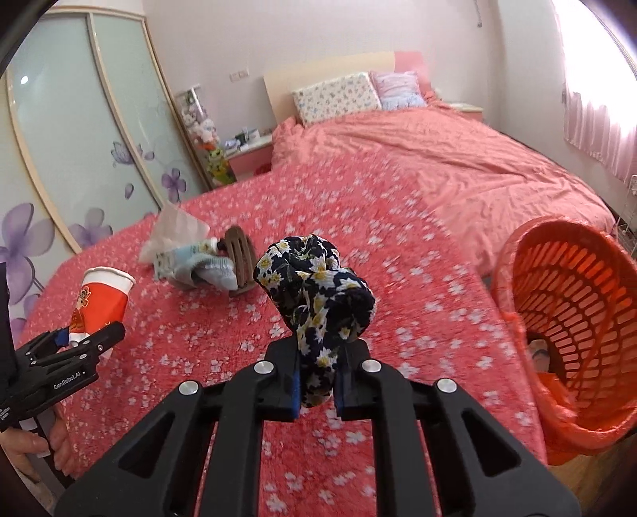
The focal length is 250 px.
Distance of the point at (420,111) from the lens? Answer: 1501 millimetres
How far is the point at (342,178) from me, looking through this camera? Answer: 345 millimetres
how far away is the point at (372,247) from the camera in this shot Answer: 226 millimetres
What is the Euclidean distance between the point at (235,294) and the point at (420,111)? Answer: 1927 millimetres
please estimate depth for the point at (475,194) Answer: 645 millimetres
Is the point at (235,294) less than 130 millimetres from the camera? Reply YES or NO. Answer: NO
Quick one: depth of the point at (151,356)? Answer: 184 millimetres
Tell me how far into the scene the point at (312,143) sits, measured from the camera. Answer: 1331 millimetres
